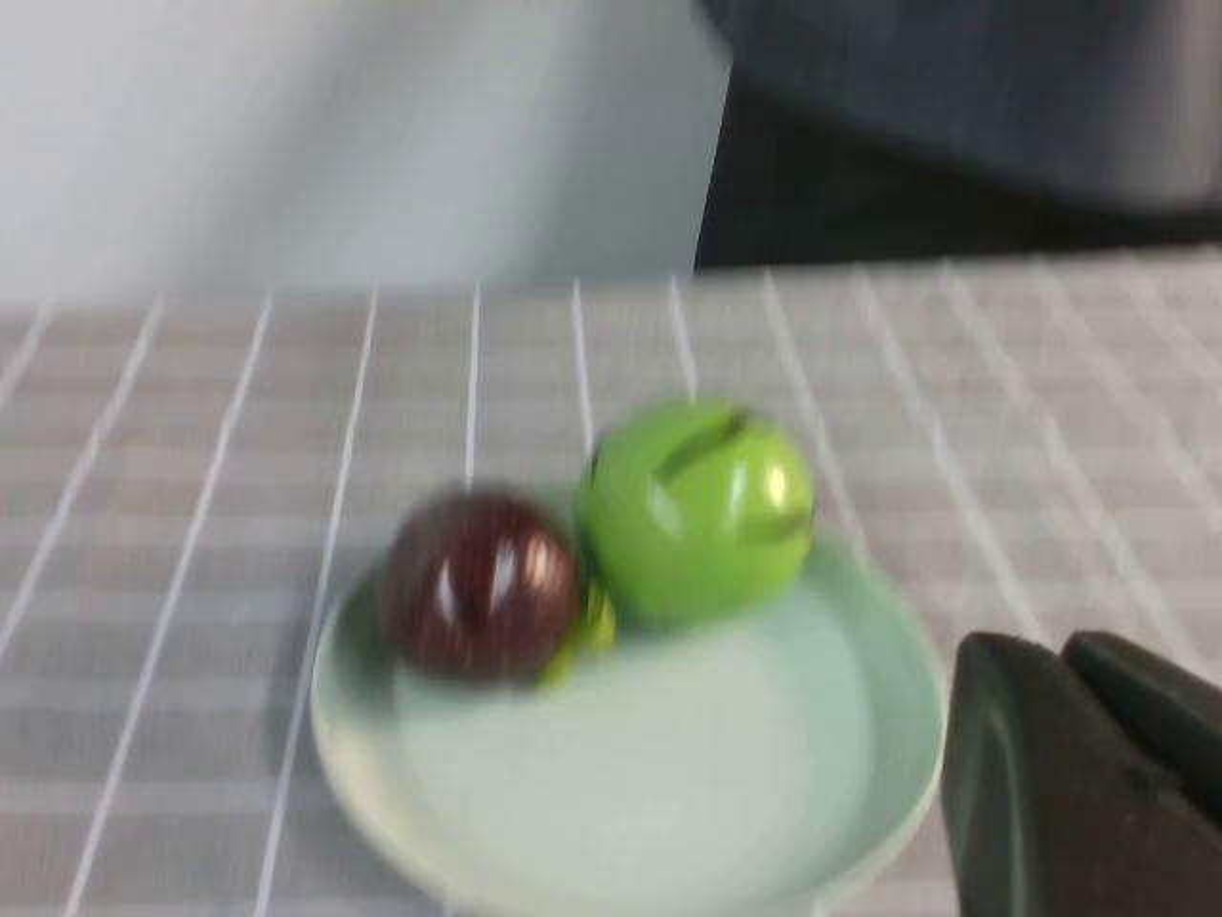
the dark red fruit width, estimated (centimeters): 5.9
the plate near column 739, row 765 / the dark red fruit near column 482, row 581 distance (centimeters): 9.7
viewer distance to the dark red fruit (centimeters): 33.7
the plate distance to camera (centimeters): 35.2
